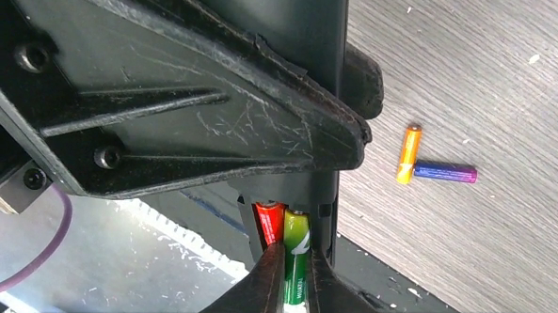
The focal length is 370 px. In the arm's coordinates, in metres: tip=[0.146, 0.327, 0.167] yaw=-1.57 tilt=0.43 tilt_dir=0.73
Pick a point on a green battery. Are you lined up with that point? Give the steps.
Green battery: pixel (295, 237)
Where the gripper would land: (295, 252)
Gap right in the picture ≈ 0.002 m
Gap up in the picture ≈ 0.013 m
Picture right, in the arm's axes = (cos(yaw), sin(yaw)) = (cos(-1.57), sin(-1.57)) = (0.001, -1.000)
Picture up, in the arm's axes = (-sin(yaw), cos(yaw)) = (1.000, 0.001)
Move = gap right × picture right + gap up × picture up = 0.002 × (0.001, -1.000) + 0.013 × (1.000, 0.001) = (0.013, -0.002) m
New position = tip + move = (0.146, 0.327) + (0.013, -0.002) = (0.159, 0.325) m
Distance to move = √(0.013² + (-0.002)²) = 0.013 m
Lined up (within 0.02 m)? 0.013 < 0.02, so yes
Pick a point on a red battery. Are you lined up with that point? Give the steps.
Red battery: pixel (270, 212)
Where the gripper would land: (295, 252)
Gap right in the picture ≈ -0.006 m
Gap up in the picture ≈ 0.024 m
Picture right, in the arm's axes = (cos(yaw), sin(yaw)) = (cos(-1.57), sin(-1.57)) = (0.001, -1.000)
Picture up, in the arm's axes = (-sin(yaw), cos(yaw)) = (1.000, 0.001)
Move = gap right × picture right + gap up × picture up = -0.006 × (0.001, -1.000) + 0.024 × (1.000, 0.001) = (0.024, 0.006) m
New position = tip + move = (0.146, 0.327) + (0.024, 0.006) = (0.170, 0.333) m
Distance to move = √(0.024² + 0.006²) = 0.025 m
Lined up (within 0.02 m)? 0.025 ≥ 0.02, so no
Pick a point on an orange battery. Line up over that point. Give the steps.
Orange battery: pixel (412, 133)
Where the gripper would land: (295, 252)
Gap right in the picture ≈ 0.038 m
Gap up in the picture ≈ 0.005 m
Picture right, in the arm's axes = (cos(yaw), sin(yaw)) = (cos(-1.57), sin(-1.57)) = (0.001, -1.000)
Picture up, in the arm's axes = (-sin(yaw), cos(yaw)) = (1.000, 0.001)
Move = gap right × picture right + gap up × picture up = 0.038 × (0.001, -1.000) + 0.005 × (1.000, 0.001) = (0.005, -0.038) m
New position = tip + move = (0.146, 0.327) + (0.005, -0.038) = (0.151, 0.289) m
Distance to move = √(0.005² + (-0.038)²) = 0.038 m
Lined up before the move (within 0.02 m)? 0.038 ≥ 0.02, so no
